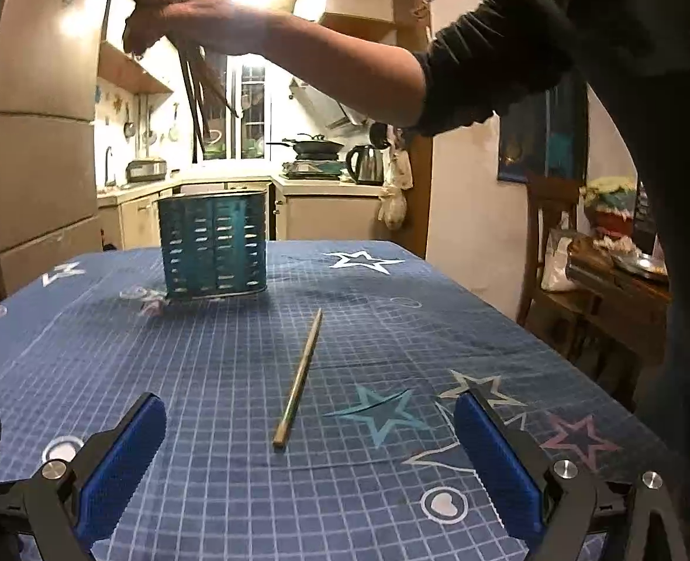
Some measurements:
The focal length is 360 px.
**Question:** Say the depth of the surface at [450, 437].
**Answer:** Roughly 0.23 m from the viewpoint.

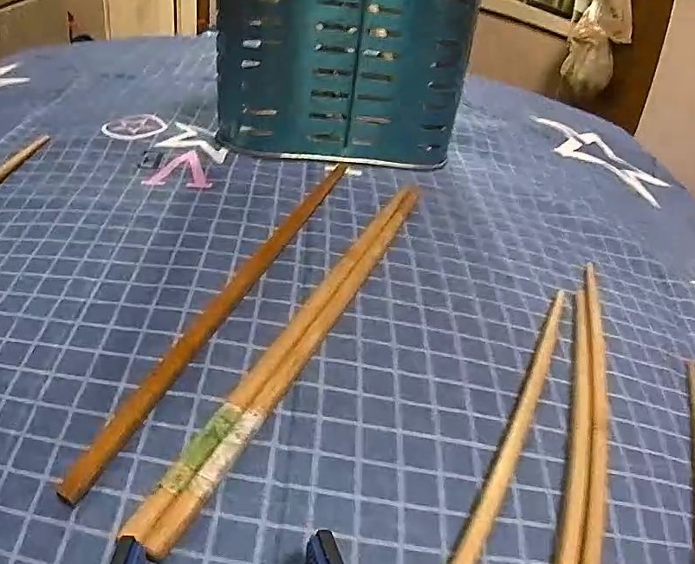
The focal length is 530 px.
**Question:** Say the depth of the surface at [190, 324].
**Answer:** Roughly 0.18 m from the viewpoint.

